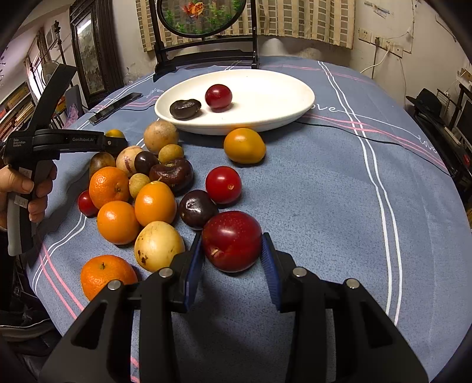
Question: Knock the small round red fruit at (223, 181) into the orange oval fruit at (117, 222): which way does the orange oval fruit at (117, 222) go on camera, left or right?
Answer: Left.

Question: Of the two upright gridlines in a rule-of-thirds overlay, which one, left or right, is closer to the orange oval fruit at (117, 222)?
Answer: Left.

